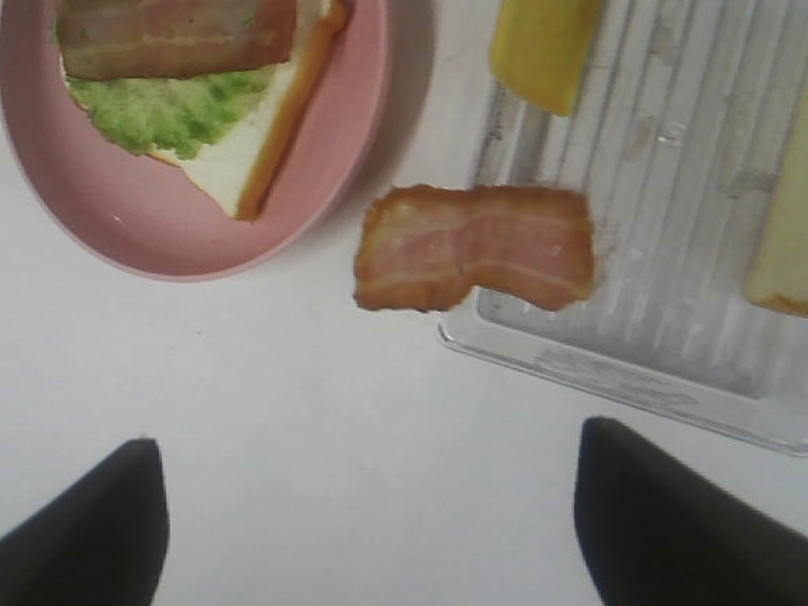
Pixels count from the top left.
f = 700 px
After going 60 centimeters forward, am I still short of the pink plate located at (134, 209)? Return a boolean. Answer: false
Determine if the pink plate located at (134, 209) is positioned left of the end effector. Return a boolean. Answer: true
